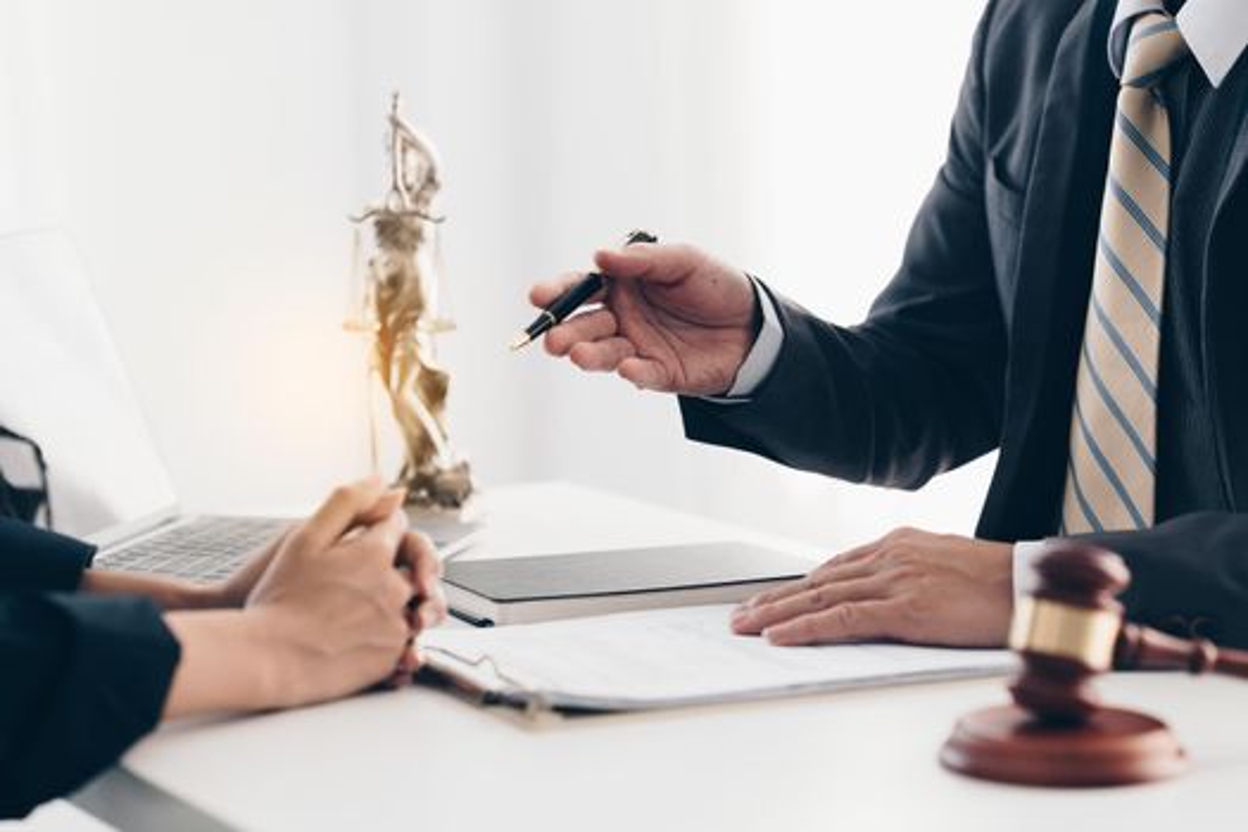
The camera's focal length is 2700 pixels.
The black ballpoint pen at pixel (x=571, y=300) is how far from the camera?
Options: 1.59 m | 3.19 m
1.59 m
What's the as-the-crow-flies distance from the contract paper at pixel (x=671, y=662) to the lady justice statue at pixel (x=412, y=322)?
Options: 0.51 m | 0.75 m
0.75 m
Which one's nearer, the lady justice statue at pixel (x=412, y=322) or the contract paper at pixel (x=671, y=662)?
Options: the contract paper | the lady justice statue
the contract paper
